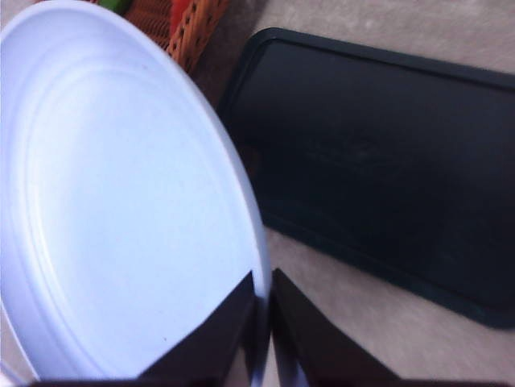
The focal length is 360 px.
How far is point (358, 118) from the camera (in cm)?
28.9
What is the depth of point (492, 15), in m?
0.279
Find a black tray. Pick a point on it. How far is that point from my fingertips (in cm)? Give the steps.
Where the fingertips would meet: at (266, 279), depth ~ 12.3 cm
Black tray: at (378, 152), depth ~ 27.7 cm
Ahead = object depth - fingertip depth = 27.7 - 12.3 = 15.4 cm
Right of the fingertips ~ 8.7 cm
Down from the fingertips ~ -6.0 cm
Distance = sqrt(ahead**2 + right**2 + down**2) = sqrt(15.4**2 + 8.7**2 + (-6.0)**2) = 18.7 cm
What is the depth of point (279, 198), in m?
0.294
